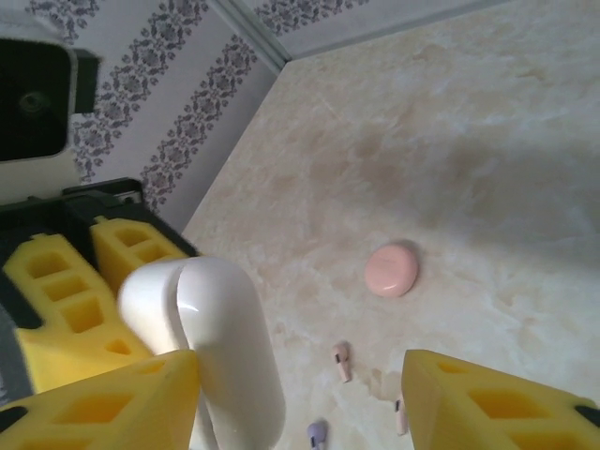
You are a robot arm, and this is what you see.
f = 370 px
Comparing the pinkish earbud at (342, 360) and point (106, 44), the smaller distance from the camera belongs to the pinkish earbud at (342, 360).
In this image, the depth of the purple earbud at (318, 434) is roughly thirty centimetres.
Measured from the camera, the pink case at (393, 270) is thirty-two centimetres away.
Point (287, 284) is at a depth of forty-three centimetres.
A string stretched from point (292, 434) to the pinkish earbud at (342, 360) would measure eight centimetres.
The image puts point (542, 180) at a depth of twenty-nine centimetres.
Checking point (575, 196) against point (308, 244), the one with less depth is point (575, 196).
